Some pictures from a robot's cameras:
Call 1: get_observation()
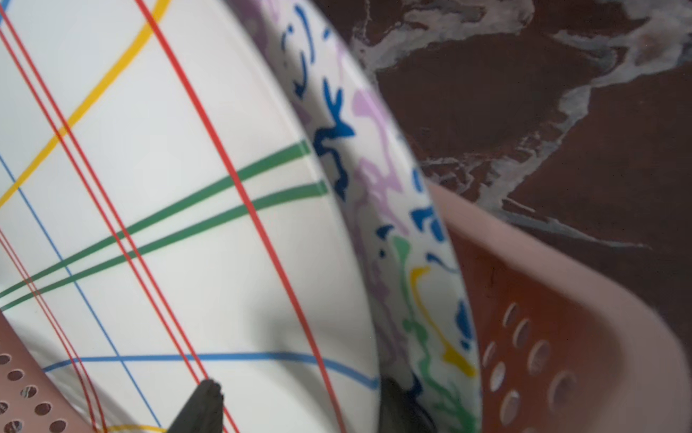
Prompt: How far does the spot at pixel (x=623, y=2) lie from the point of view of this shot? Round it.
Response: 14 centimeters

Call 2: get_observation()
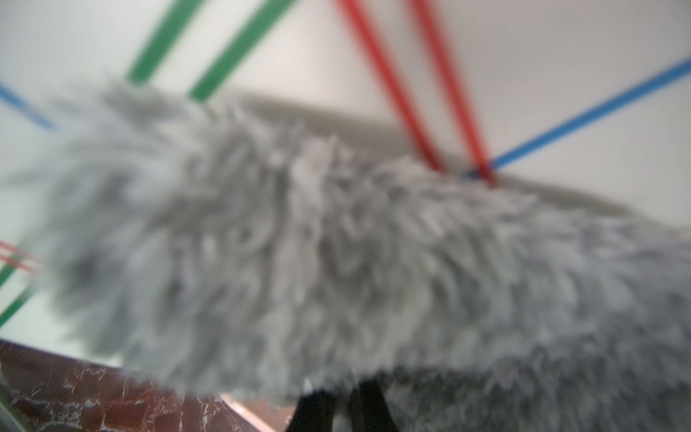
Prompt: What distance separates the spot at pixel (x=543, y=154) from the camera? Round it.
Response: 6 centimeters

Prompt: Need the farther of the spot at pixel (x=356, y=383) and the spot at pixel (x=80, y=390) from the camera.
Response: the spot at pixel (x=80, y=390)

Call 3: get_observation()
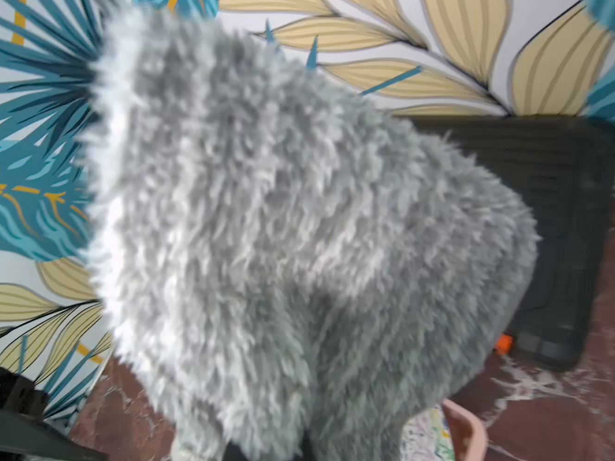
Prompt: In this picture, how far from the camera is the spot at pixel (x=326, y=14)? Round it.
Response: 44 centimeters

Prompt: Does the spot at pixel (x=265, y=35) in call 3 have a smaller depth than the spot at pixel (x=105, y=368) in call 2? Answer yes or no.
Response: no

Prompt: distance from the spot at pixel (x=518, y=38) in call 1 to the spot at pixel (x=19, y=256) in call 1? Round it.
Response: 24 centimeters

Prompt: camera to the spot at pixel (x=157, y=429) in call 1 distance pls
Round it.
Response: 16 centimeters

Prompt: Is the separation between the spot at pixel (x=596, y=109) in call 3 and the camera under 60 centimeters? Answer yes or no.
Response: yes

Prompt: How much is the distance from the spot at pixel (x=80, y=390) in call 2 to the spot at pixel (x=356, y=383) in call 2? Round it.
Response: 37 centimeters

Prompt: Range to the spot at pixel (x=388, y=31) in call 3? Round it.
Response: 43 centimeters

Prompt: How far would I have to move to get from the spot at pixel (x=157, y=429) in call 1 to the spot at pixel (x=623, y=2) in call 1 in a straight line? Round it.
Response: 25 centimeters

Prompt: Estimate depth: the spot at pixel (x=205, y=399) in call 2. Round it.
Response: 24 centimeters

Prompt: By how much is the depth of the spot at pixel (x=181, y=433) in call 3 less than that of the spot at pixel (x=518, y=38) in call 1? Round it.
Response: 7 centimeters

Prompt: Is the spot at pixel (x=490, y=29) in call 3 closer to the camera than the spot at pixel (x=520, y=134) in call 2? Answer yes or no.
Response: no

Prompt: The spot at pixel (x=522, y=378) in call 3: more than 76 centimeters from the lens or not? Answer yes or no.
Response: no

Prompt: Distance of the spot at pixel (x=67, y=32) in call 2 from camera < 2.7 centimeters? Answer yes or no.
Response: no

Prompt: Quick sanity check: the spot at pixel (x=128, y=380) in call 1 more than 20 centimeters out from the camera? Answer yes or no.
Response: no

